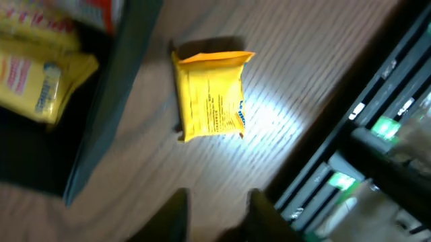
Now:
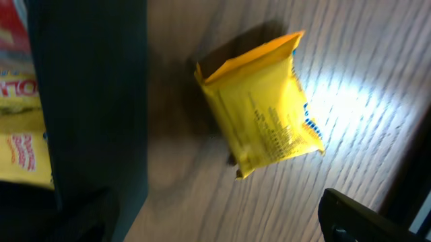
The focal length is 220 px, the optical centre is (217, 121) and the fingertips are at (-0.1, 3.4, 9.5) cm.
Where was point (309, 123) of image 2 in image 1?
[240, 114]
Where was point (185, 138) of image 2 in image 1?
[146, 101]
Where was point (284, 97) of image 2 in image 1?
[230, 91]
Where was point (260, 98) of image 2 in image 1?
[214, 86]
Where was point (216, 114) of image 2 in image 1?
[180, 88]
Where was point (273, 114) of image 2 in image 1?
[219, 100]
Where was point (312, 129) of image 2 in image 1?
[241, 119]
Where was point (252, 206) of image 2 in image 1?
[181, 169]
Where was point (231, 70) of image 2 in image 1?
[200, 61]
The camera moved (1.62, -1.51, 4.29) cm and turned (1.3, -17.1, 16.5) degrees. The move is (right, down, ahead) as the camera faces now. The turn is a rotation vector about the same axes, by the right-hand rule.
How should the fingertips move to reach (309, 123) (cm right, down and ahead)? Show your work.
In image 1: (240, 114)
Lens distortion: small
With the camera's turn undone = (240, 114) rotated by (-1.3, 17.1, -16.5) degrees = (307, 102)
Shift in y = 102 - 123 = -21 px
Pixels from centre = 102 - 121 = -19 px
Depth = (focal length * move down - pixels from centre * move ahead) / shift = (220 * (-1.51) - (-19) * 4.29) / (-21) = (-332.2 - (-81.51)) / (-21) = -250.69 / (-21) = 11.9 cm
Right of the camera = (x - centre x) * depth / focal length = (309 - 217) * 11.9 / 220 = 5.0 cm
Down from the camera = (y - centre y) * depth / focal length = (123 - 121) * 11.9 / 220 = 0.1 cm
From the fingertips = (right, down, depth) - fingertips = (5.0, 0.1, 11.9) - (-0.1, 3.4, 9.5) = (5.1, -3.3, 2.4) cm
Would the fingertips close on that exact spot? no
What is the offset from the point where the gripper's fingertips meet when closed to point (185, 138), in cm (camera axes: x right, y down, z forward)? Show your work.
In image 1: (146, 101)
Lens distortion: small
With the camera's turn undone = (146, 101) rotated by (-1.3, 17.1, -16.5) degrees = (211, 118)
Shift in x = 211 - 185 = 26 px
Pixels from centre = 211 - 217 = -6 px
Depth = (focal length * move right - pixels from centre * move ahead) / shift = (220 * 1.62 - (-6) * 4.29) / 26 = (356.4 - (-25.74)) / 26 = 382.14 / 26 = 14.7 cm
Right of the camera = (x - centre x) * depth / focal length = (185 - 217) * 14.7 / 220 = -2.1 cm
Down from the camera = (y - centre y) * depth / focal length = (138 - 121) * 14.7 / 220 = 1.1 cm
From the fingertips = (right, down, depth) - fingertips = (-2.1, 1.1, 14.7) - (-0.1, 3.4, 9.5) = (-2.0, -2.3, 5.2) cm
Would the fingertips close on that exact spot? no
